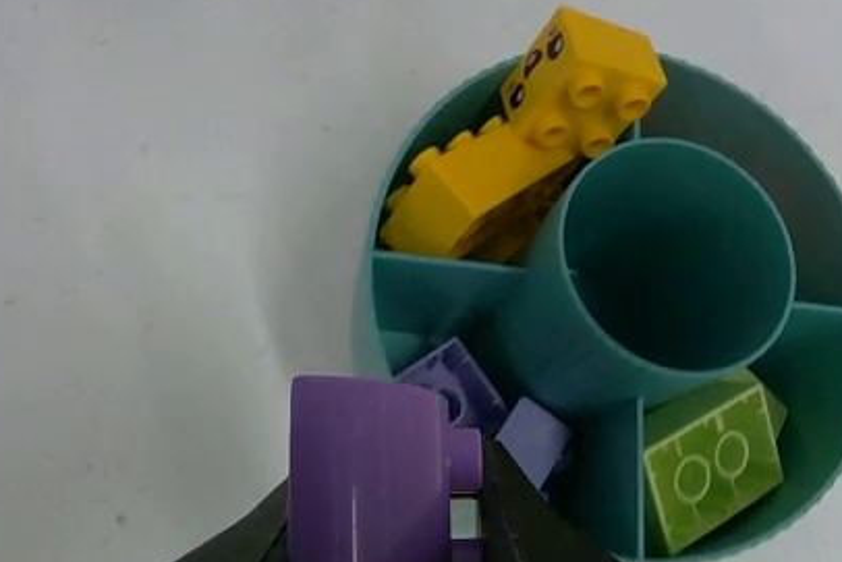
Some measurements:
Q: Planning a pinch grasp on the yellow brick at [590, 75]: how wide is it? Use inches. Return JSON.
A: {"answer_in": 1.3}
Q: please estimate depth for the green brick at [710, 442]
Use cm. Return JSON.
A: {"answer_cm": 22.5}
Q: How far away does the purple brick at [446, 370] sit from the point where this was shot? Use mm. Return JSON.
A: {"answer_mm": 254}
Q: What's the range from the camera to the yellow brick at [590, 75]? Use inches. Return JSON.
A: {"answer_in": 8.3}
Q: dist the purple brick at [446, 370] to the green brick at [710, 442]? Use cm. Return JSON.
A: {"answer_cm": 8.0}
